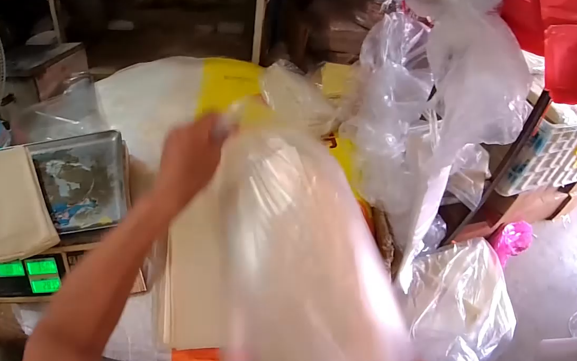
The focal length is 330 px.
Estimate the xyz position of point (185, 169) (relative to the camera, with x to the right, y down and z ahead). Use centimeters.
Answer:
(-10.1, -1.0, 30.9)

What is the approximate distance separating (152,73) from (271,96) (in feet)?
1.196

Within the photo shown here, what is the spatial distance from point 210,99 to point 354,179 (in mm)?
442

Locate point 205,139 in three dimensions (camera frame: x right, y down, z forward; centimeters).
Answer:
(-8.4, -4.1, 32.3)

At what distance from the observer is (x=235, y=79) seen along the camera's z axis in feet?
3.022

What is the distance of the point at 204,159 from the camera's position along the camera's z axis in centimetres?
32.6

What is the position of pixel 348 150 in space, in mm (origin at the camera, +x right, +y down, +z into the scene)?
(136, -66, 733)

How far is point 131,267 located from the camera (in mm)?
285

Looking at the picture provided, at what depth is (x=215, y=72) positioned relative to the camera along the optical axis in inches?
36.42

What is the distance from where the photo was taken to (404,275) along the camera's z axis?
0.706 m

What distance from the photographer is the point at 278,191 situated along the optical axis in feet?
1.009

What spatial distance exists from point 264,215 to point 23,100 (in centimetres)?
92.7

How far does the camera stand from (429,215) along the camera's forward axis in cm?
61.2

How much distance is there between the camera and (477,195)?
0.771m

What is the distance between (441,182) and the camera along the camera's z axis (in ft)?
1.857
